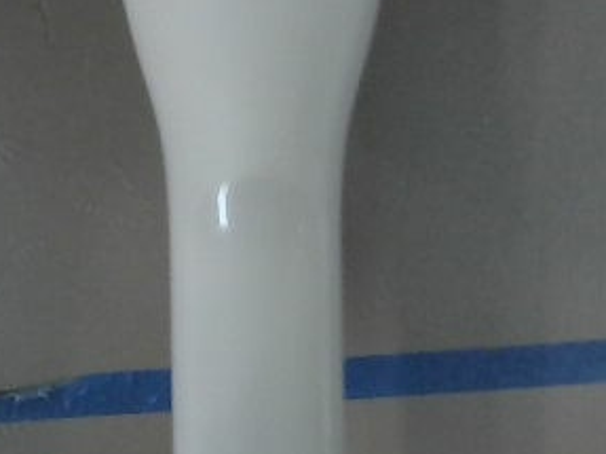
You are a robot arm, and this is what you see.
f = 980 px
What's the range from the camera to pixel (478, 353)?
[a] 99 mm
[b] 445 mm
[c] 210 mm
c
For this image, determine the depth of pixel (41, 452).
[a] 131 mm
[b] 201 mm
b
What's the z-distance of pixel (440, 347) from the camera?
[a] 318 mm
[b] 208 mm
b
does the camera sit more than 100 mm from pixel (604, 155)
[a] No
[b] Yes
b
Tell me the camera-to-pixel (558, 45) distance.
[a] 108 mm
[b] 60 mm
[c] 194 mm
c
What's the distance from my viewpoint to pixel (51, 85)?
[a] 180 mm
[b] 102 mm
a
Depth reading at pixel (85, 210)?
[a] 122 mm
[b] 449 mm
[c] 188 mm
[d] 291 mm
c
